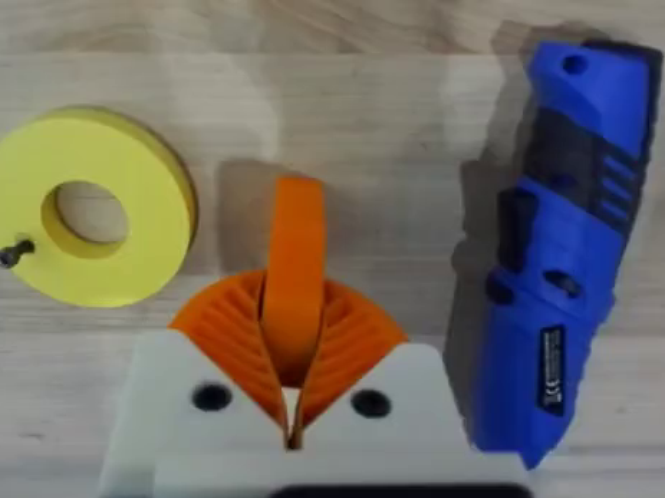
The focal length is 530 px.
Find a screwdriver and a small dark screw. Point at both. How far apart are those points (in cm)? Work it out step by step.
Screwdriver: at (557, 246), depth ≈ 20.8 cm
Small dark screw: at (12, 257), depth ≈ 21.7 cm
Difference in the image plane ≈ 22.1 cm
Depth difference = 21.7 − 20.8 = 0.9 cm
Straight-line distance = √(difference in the image plane² + depth difference²) = √(22.1² + 0.9²) = 22.1 cm
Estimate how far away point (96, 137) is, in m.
0.205
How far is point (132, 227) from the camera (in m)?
0.226
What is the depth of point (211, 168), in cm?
22.9
